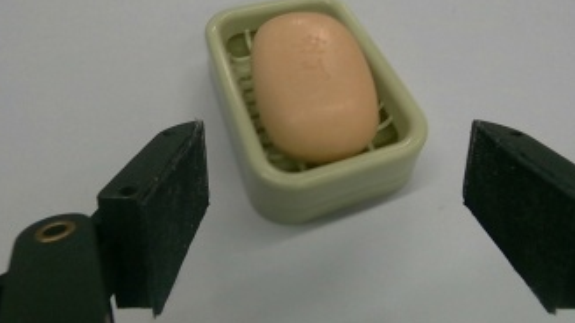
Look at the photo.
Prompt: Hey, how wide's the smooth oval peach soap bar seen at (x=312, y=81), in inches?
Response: 2.1

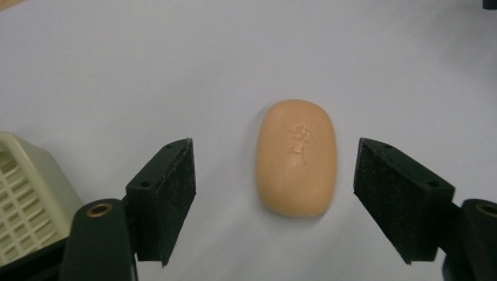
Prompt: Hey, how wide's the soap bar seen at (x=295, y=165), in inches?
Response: 2.2

